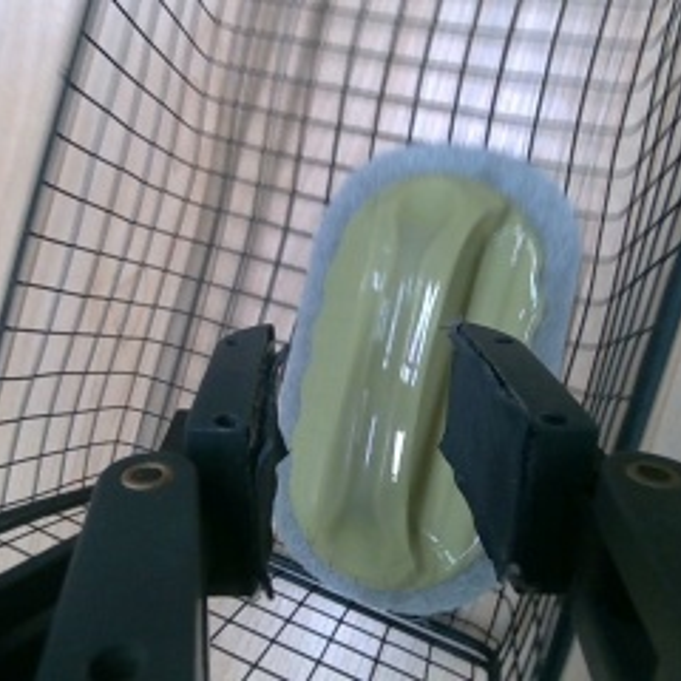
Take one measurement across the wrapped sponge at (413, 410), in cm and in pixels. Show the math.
Actual size ≈ 13.2 cm
Endpoints: (369, 606), (473, 150)
Size in the image = √((473 - 369)² + (606 - 150)²) = 468 px
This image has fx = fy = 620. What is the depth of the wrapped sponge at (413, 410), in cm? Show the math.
Depth = focal length · actual size / size in the image = 620 · 13.2 / 468 = 17.5 cm
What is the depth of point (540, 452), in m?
0.07
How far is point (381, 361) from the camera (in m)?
0.17
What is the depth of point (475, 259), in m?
0.16
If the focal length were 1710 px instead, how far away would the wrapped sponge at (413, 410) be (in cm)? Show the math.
Depth = focal length · actual size / size in the image = 1710 · 13.2 / 468 = 48.2 cm
